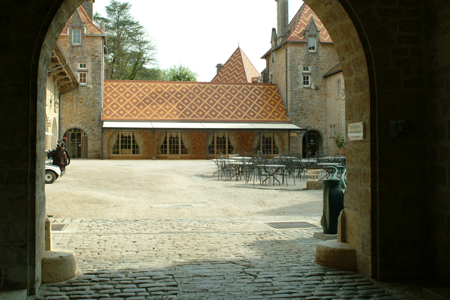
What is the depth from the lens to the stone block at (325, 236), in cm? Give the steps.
Opposite edges: (313, 234), (337, 238)
True span parallel to the image plane ~ 32.3 cm
Span in the image = sqrt((337 - 313)**2 + (238 - 234)**2) = 24 px
Focal length ~ 410 px
Depth = focal length * true span / span in the image = 410 * 32.3 / 24 = 551.8 cm
